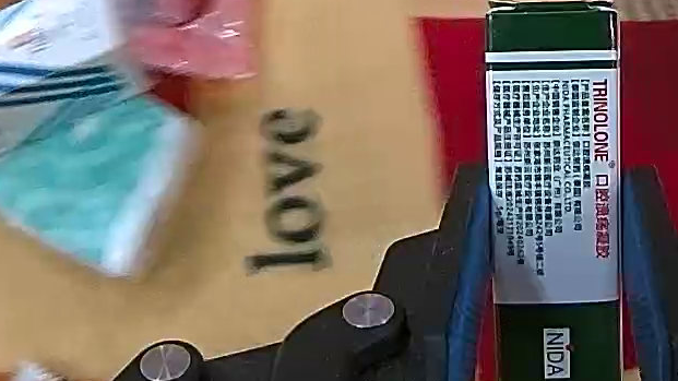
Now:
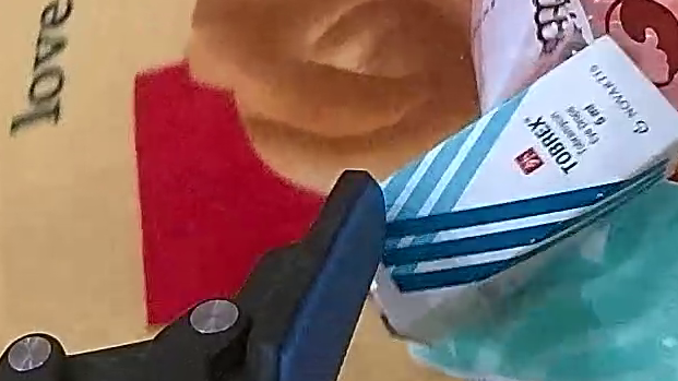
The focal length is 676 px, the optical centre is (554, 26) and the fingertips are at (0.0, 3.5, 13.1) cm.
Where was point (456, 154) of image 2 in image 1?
out of view
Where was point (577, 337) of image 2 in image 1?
[50, 192]
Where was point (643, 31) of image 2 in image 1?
out of view
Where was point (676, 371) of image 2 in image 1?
[103, 239]
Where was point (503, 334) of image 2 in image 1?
[9, 174]
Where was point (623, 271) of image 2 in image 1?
[96, 154]
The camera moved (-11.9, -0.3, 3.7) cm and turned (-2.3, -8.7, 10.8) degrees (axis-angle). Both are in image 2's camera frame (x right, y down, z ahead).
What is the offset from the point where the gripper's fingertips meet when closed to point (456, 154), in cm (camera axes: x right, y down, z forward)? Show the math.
In image 1: out of view, so can't triangulate
Depth by eye ≈ 12.9 cm
Right of the camera = (x - centre x) × depth / focal length = (456 - 554) × 12.9 / 676 = -1.9 cm
Down from the camera = (y - centre y) × depth / focal length = (154 - 26) × 12.9 / 676 = 2.4 cm
From the fingertips = (right, down, depth) - fingertips = (-1.9, 2.4, 12.9) - (0.0, 3.5, 13.1) = (-1.9, -1.1, -0.2) cm
Is that point where the fingertips would close? yes
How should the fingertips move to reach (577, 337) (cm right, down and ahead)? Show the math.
In image 1: (50, 192)
Lens distortion: too large to triangulate
Depth by eye ≈ 14.0 cm
Right of the camera ≈ 0.5 cm
Down from the camera ≈ 7.0 cm
From the fingertips = (right, down, depth) - fingertips = (0.5, 7.0, 14.0) - (0.0, 3.5, 13.1) = (0.5, 3.5, 0.9) cm
Is that point where the fingertips would close? no
